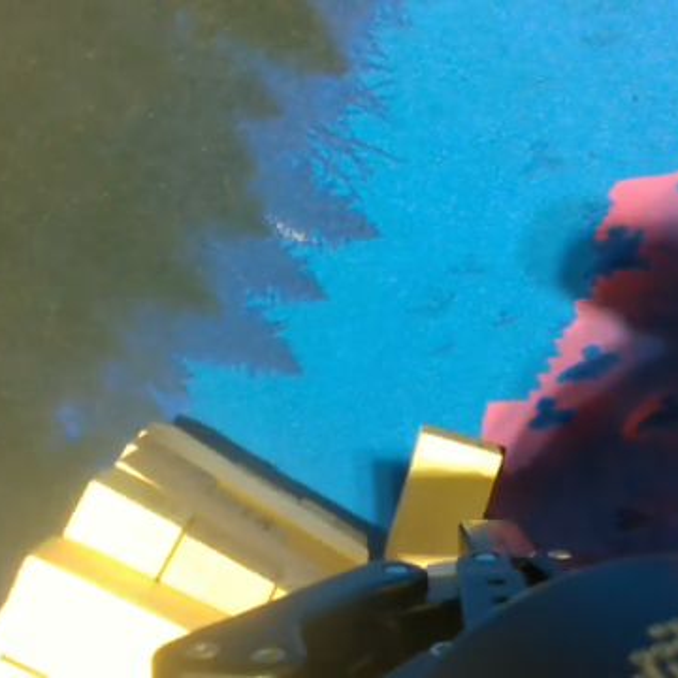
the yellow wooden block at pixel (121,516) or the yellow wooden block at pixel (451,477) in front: the yellow wooden block at pixel (121,516)
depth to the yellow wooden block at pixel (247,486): 25 centimetres
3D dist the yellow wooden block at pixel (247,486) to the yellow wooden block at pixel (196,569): 5 centimetres
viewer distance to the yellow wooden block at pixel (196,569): 20 centimetres
